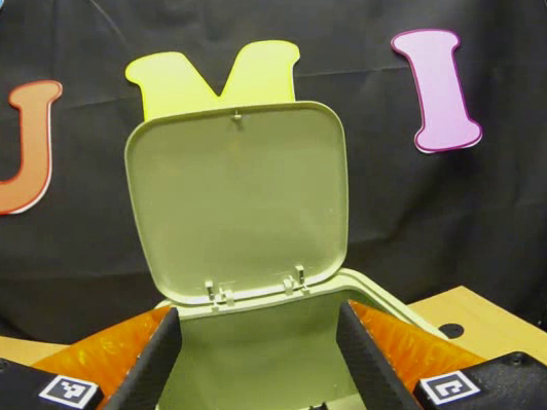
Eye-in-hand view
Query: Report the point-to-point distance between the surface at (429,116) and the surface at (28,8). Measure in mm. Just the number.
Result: 860
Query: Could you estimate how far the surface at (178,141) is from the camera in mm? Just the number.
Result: 222
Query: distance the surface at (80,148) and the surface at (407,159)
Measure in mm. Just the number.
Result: 607
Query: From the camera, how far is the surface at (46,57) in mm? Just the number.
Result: 457
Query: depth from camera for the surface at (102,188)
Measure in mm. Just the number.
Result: 528
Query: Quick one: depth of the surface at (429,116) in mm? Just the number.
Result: 563
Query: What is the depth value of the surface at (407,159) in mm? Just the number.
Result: 585
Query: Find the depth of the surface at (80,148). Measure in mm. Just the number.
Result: 508
